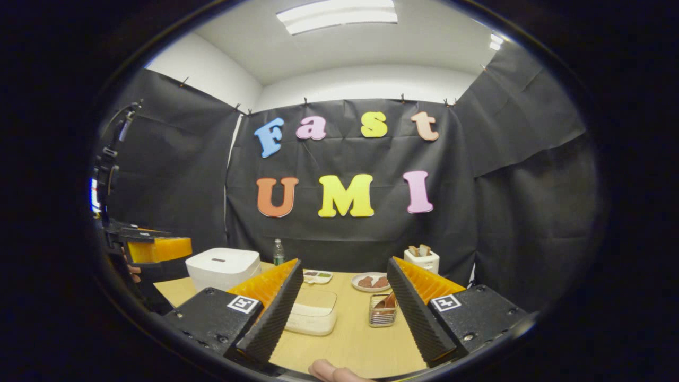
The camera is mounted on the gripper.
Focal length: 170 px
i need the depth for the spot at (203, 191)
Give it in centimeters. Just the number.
94.5
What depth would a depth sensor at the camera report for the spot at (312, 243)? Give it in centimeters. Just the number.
104.1
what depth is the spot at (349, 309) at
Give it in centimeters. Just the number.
48.5
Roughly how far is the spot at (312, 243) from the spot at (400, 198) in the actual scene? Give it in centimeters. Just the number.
65.3
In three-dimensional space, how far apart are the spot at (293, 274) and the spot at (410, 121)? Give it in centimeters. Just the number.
143.2
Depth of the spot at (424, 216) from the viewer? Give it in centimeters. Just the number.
100.6
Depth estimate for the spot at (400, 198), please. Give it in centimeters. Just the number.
105.0
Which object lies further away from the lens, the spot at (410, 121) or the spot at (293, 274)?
spot at (410, 121)
